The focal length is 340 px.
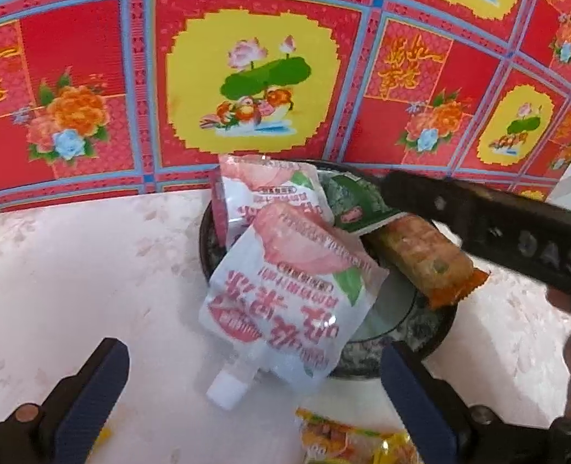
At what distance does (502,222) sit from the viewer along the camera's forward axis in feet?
0.269

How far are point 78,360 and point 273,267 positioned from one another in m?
0.117

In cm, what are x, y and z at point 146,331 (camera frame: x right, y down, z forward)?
(-7.6, 5.4, 16.7)

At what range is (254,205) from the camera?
0.627ft

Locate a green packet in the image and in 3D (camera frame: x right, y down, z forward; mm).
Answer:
[354,203], at (44, -18, 212)

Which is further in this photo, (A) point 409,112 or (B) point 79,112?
(A) point 409,112

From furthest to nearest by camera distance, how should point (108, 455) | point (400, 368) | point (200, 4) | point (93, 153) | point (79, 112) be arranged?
point (93, 153) → point (79, 112) → point (200, 4) → point (108, 455) → point (400, 368)

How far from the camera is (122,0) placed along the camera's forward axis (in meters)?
0.137

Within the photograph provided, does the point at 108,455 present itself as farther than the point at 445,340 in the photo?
No

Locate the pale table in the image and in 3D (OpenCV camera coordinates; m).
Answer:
(7, 292), at (-0.175, 0.036, 0.157)

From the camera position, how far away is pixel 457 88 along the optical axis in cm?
24.5

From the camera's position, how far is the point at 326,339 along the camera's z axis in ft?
0.461

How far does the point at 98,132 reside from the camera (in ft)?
0.643

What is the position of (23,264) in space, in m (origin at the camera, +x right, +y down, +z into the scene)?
(-0.172, 0.019, 0.172)

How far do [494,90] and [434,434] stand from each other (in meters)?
0.305

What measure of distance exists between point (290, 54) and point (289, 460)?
23.3 centimetres

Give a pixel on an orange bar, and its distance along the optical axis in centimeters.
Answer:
(426,259), 19.9 centimeters

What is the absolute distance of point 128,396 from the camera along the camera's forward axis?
0.141m

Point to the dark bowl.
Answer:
[426,330]

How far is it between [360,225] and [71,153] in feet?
0.675

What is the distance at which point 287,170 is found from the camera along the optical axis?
0.218 meters
